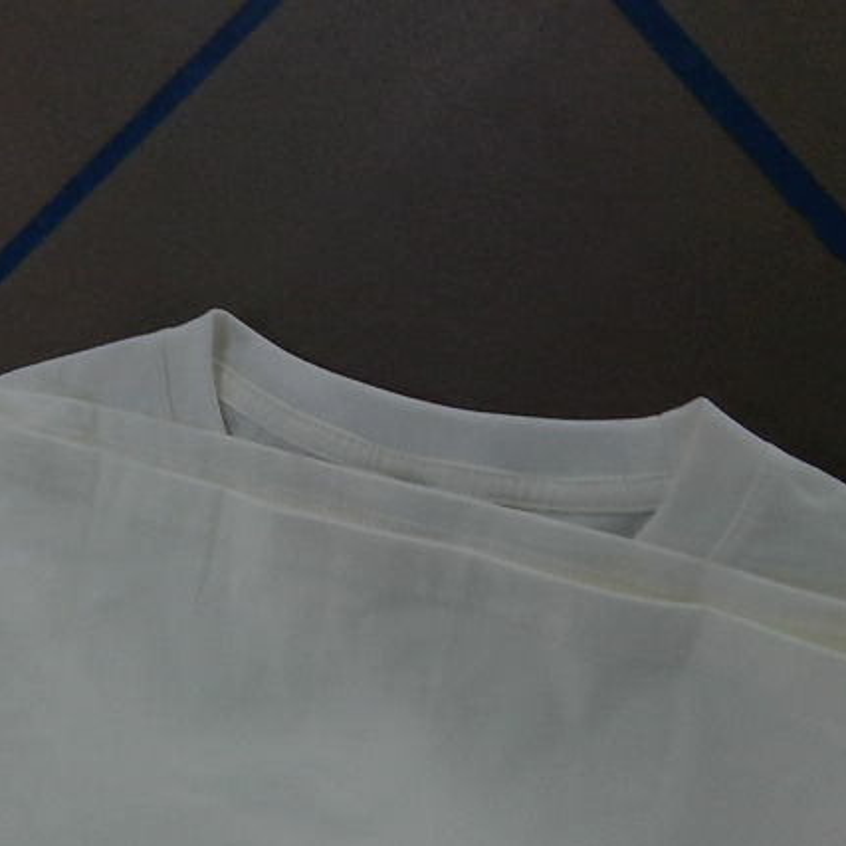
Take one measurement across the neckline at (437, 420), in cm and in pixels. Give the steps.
Real size ≈ 20.1 cm
Edges: (166, 363), (754, 487)
Size in the image = √((754 − 166)² + (487 − 363)²) = 601 px
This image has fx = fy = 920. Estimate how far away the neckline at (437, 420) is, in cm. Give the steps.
Distance from the camera = focal length × real size / size in the image = 920 × 20.1 / 601 = 30.8 cm
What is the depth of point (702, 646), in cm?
27.7
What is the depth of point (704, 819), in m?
0.276
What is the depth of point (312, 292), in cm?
32.1
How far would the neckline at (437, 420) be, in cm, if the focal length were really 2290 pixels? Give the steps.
Distance from the camera = focal length × real size / size in the image = 2290 × 20.1 / 601 = 76.6 cm
